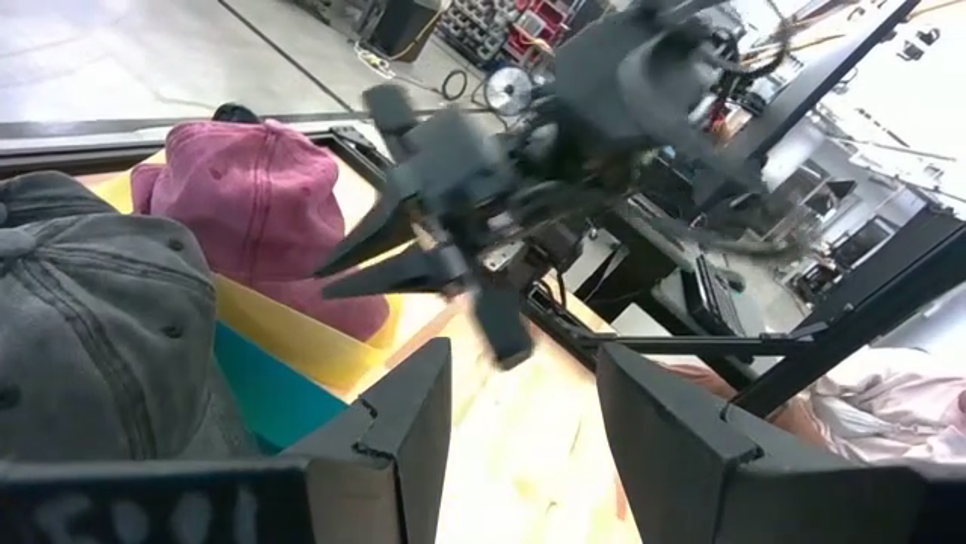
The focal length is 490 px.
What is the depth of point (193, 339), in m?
0.250
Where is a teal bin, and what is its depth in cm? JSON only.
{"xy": [287, 407], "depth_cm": 34.3}
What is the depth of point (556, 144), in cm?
25.9
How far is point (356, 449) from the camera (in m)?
0.060
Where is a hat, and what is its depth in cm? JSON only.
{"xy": [243, 183], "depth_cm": 36.1}
